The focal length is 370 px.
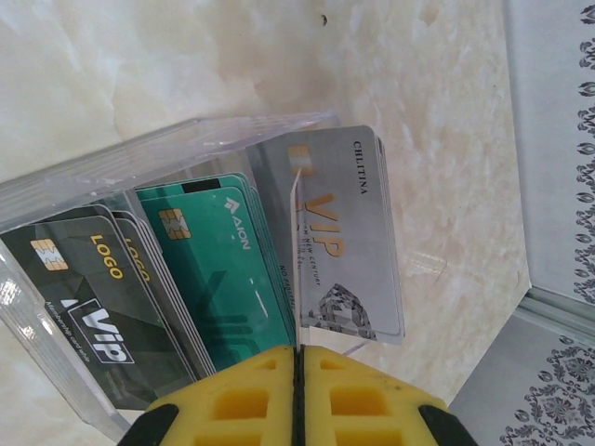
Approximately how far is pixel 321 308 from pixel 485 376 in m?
0.433

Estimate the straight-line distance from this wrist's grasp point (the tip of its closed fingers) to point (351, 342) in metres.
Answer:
0.177

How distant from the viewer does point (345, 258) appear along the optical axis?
0.135 meters

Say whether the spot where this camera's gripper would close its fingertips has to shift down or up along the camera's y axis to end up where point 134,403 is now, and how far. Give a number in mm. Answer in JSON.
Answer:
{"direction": "down", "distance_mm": 33}

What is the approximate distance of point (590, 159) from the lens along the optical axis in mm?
339

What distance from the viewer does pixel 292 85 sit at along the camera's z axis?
0.179m

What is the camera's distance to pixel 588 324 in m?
0.452

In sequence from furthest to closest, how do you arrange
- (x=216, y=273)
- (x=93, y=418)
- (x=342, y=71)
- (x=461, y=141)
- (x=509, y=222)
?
1. (x=509, y=222)
2. (x=461, y=141)
3. (x=342, y=71)
4. (x=93, y=418)
5. (x=216, y=273)

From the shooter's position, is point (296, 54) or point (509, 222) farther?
point (509, 222)

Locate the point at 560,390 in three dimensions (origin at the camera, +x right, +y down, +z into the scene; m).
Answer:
(0.314, 0.196, 0.432)

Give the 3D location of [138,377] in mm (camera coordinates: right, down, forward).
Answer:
(-58, 55, 131)

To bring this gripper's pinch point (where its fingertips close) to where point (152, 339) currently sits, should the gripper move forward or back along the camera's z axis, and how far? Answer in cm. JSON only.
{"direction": "forward", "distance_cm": 2.6}

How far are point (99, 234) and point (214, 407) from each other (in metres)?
0.060

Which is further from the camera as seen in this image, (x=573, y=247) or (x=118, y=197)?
(x=573, y=247)

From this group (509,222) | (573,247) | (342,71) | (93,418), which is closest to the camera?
(93,418)

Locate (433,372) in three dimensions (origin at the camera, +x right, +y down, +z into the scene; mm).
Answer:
(133, 142, 354)

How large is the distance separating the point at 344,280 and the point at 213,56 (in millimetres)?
107

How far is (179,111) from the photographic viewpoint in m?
0.150

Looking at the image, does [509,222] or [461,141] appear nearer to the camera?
[461,141]

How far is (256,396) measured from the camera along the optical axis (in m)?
0.071

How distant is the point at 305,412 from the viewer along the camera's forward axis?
0.202 ft

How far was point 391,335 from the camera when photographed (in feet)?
0.486

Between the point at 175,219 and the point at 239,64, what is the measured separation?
0.272 ft

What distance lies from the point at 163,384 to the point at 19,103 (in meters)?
0.107

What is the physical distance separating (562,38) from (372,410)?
13.71 inches

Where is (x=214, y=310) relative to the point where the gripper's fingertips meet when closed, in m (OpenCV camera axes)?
(-0.031, -0.005, 0.039)

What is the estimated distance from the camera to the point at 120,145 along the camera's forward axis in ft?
0.458
